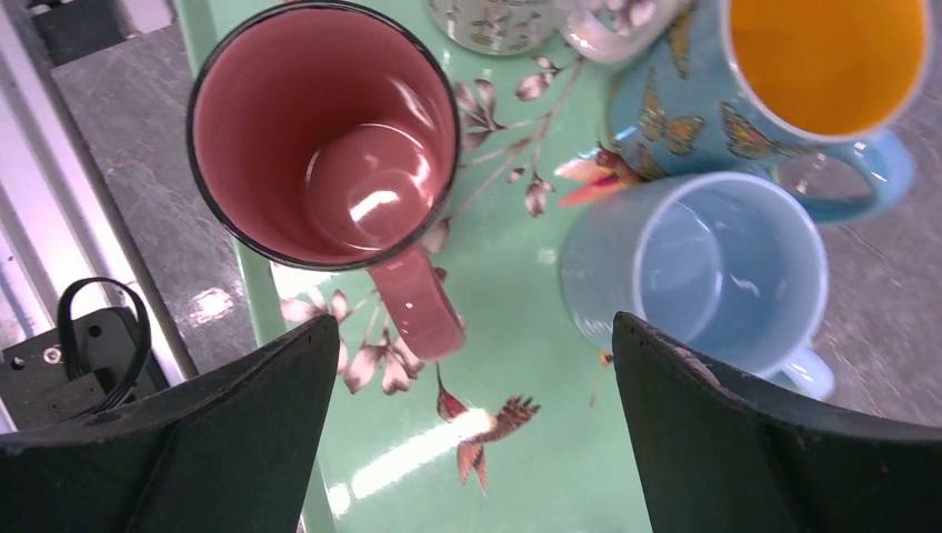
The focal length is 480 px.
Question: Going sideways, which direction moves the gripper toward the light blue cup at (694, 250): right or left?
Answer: right

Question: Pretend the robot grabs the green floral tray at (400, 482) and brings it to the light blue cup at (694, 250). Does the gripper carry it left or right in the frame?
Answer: right

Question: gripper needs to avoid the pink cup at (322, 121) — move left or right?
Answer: right

